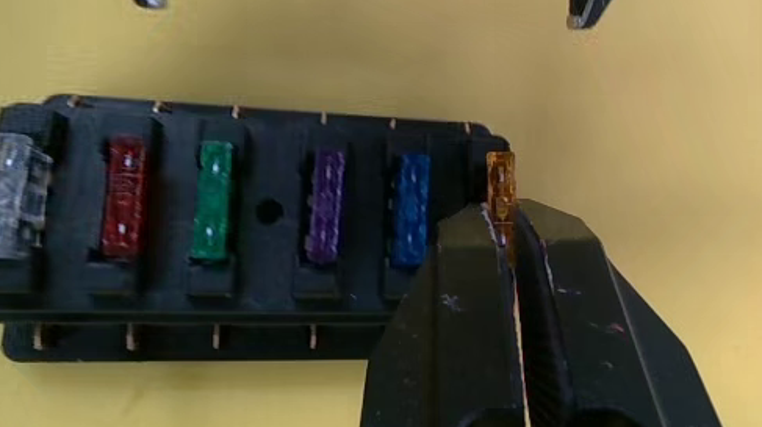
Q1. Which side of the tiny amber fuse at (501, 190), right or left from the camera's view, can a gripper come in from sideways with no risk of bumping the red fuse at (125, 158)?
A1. right

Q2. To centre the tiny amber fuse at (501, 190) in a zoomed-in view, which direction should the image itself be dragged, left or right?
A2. left

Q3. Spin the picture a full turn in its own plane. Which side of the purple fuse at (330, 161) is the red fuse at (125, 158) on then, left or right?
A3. left

